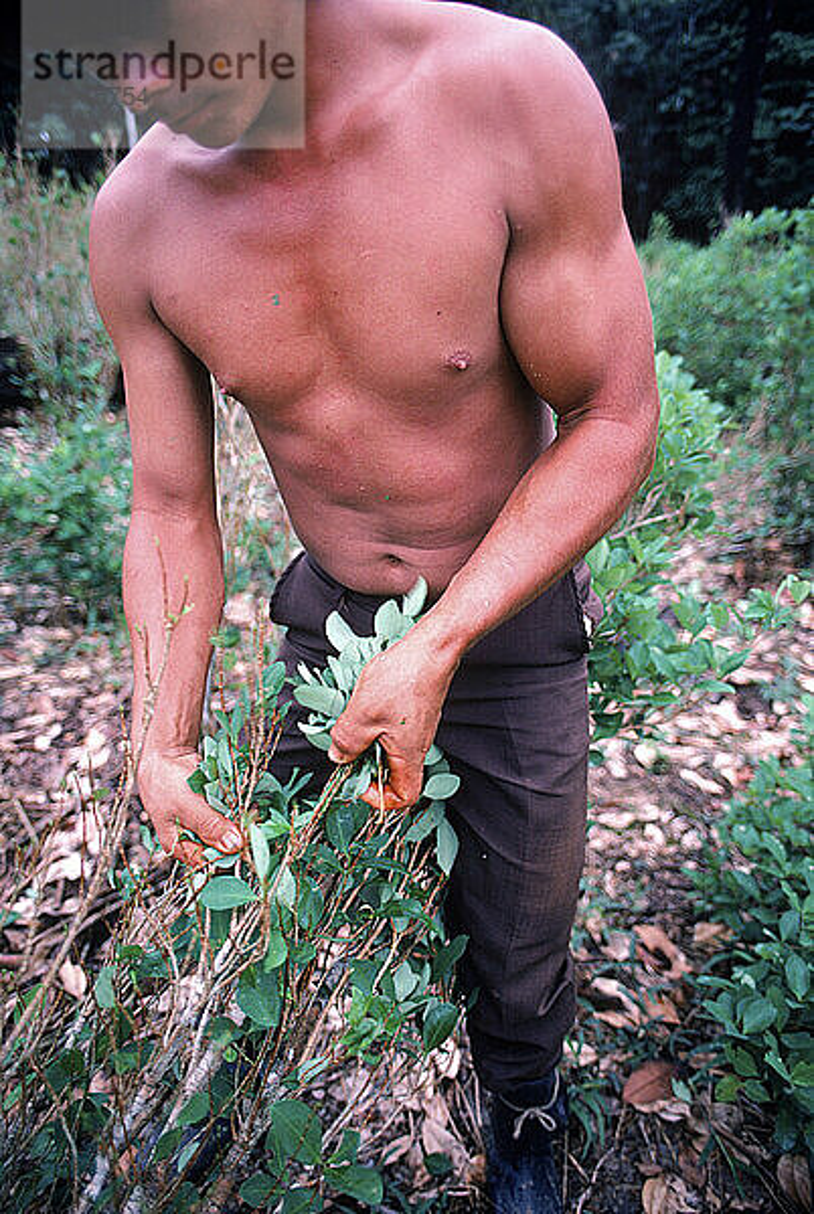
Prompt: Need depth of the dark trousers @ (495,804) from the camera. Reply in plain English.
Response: Roughly 1.61 metres from the viewpoint.

